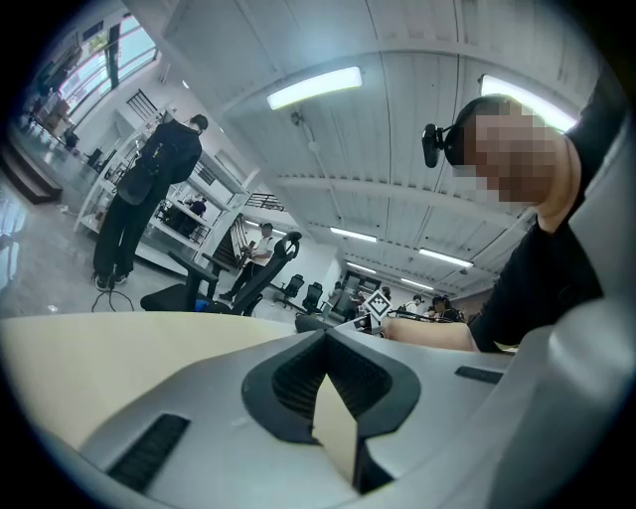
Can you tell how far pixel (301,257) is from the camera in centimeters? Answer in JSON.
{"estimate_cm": 523}
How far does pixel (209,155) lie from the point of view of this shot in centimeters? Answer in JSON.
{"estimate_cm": 168}
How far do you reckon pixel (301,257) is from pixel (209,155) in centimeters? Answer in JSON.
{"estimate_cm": 402}
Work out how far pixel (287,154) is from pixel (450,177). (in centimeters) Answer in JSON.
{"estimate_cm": 278}
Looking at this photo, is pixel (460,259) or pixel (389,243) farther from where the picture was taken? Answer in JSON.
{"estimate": "pixel (389,243)"}
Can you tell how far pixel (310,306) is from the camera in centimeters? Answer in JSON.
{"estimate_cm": 415}
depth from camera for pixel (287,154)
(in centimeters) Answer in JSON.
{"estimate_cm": 257}
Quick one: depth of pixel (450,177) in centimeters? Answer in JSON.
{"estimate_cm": 157}
